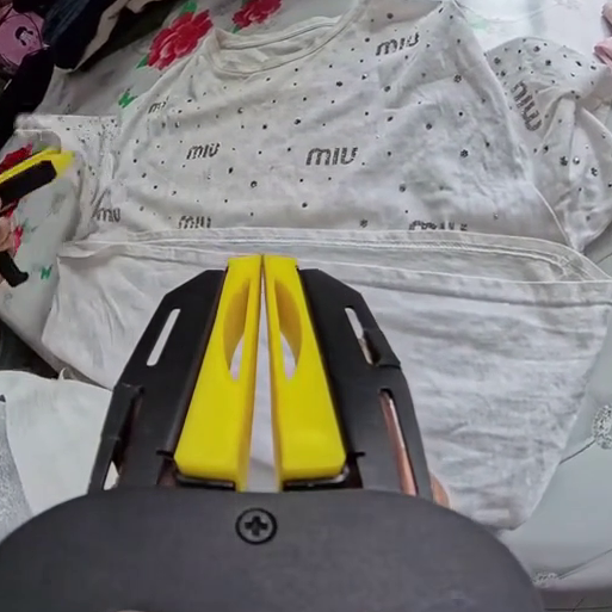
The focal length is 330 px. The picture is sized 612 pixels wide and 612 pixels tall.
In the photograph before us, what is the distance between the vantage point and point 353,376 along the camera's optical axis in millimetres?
80

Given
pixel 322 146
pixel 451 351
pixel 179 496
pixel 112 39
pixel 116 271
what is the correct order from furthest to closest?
1. pixel 112 39
2. pixel 116 271
3. pixel 322 146
4. pixel 451 351
5. pixel 179 496

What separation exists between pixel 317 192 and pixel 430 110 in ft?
0.477

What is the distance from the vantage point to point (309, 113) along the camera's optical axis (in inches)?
13.73

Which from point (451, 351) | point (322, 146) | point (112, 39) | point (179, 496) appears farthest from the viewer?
point (112, 39)

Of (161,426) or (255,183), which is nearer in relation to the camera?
(161,426)

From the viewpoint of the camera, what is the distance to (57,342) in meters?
0.463

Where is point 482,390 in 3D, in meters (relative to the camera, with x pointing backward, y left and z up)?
(-0.258, -0.147, -0.071)

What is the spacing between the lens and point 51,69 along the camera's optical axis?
69.5 cm

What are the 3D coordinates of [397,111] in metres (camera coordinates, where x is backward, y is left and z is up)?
(-0.308, -0.102, 0.196)

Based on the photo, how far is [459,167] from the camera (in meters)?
0.283

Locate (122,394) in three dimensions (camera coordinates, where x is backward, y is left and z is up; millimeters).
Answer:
(-68, 41, -21)

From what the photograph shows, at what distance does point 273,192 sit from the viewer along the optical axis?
0.350 m

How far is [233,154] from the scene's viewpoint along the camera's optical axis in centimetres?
37.6

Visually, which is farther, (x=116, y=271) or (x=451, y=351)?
(x=116, y=271)

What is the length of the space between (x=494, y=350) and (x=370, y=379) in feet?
0.755

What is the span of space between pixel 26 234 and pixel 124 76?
1.402 feet

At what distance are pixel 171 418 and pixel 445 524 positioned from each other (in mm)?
58

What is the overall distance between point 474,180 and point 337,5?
33.1 cm

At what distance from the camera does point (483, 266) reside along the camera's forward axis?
27.0cm

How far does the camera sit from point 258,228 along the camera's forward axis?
1.151 feet

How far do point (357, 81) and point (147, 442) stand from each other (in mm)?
402

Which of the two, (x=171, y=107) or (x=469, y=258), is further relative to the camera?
(x=171, y=107)
